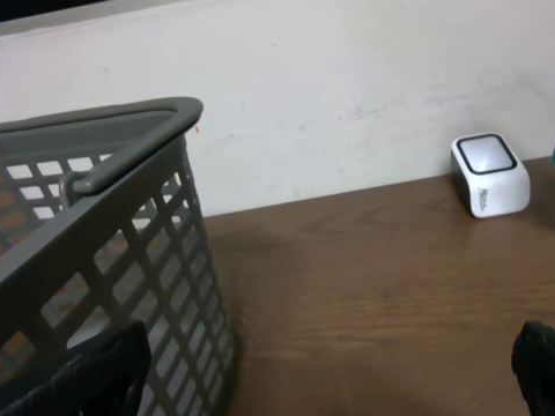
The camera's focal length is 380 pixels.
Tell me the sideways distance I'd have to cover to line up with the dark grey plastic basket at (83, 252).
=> 11.7 cm left
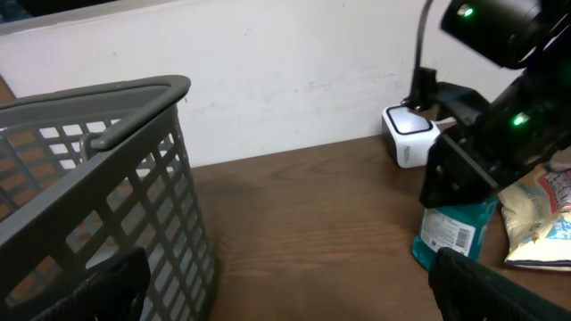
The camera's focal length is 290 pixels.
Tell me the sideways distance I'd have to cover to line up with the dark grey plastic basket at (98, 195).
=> 11.7 cm left
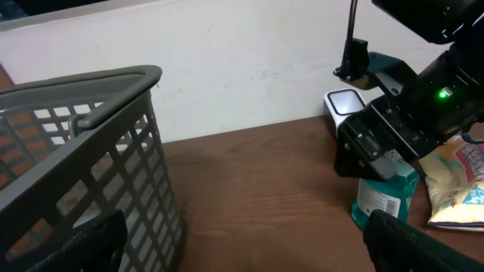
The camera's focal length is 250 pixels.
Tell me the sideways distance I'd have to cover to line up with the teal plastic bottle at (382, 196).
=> 18.0 cm right
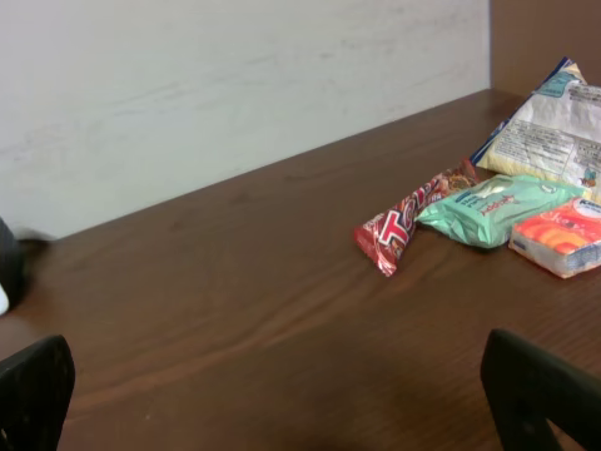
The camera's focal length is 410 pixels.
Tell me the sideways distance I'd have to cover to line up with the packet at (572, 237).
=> 22.3 cm right
